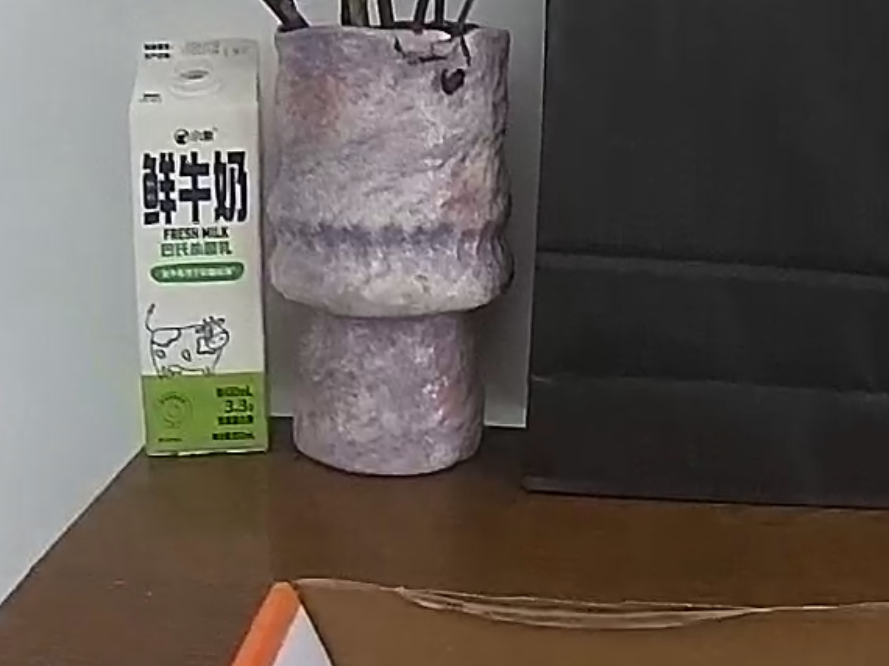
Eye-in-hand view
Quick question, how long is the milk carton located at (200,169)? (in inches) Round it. 9 in
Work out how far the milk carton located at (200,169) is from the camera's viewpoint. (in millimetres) 605 mm
